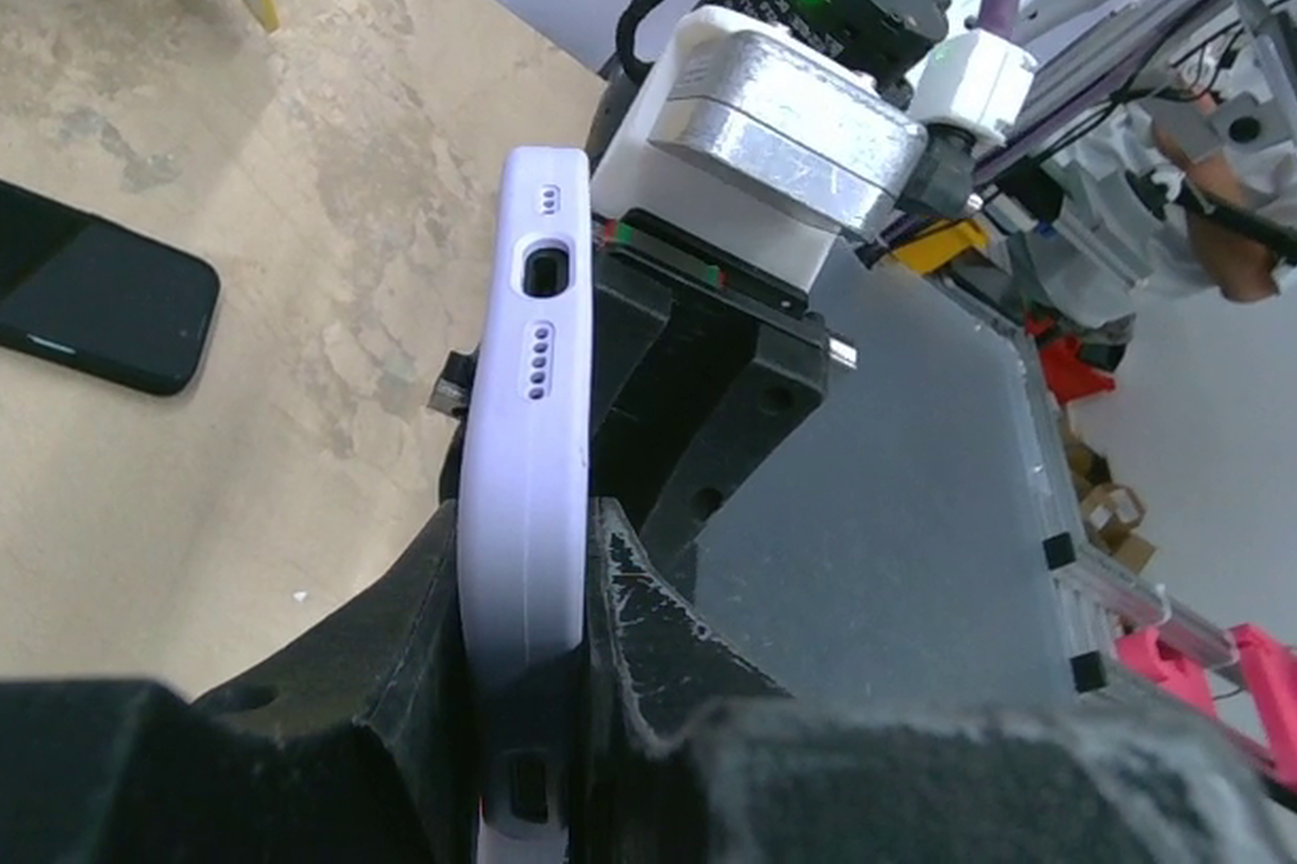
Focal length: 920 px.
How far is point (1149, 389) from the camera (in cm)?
293.8
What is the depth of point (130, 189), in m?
0.45
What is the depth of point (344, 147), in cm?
55.2
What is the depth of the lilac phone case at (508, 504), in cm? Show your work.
Actual size ~ 1.2 cm
Endpoints: (456, 503), (586, 506)
Apparent size = sqrt((586 - 456)**2 + (506 - 503)**2) = 130 px
Depth = focal length * actual size / apparent size = 920 * 1.2 / 130 = 8.5 cm
